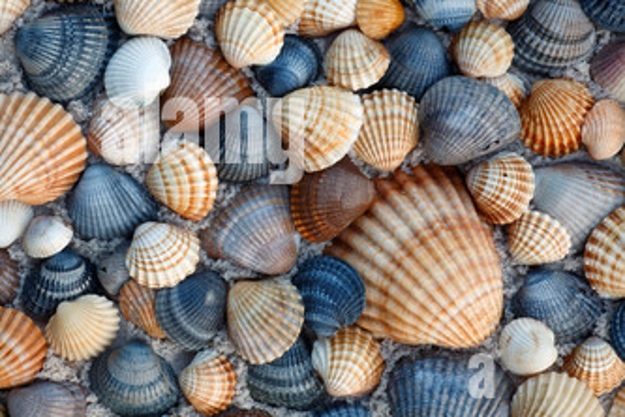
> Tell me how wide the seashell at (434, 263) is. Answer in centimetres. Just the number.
6.2
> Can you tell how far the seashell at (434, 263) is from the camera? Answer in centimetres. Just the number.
43.2
